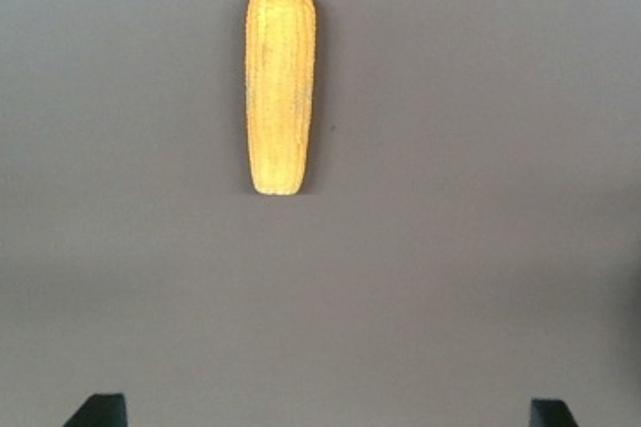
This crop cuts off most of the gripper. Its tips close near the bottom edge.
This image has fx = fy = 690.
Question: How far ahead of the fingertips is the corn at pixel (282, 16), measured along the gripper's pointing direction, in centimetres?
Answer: Looks like 34.7cm.

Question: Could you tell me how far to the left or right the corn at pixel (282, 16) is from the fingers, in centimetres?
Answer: Probably 5.6cm to the left.

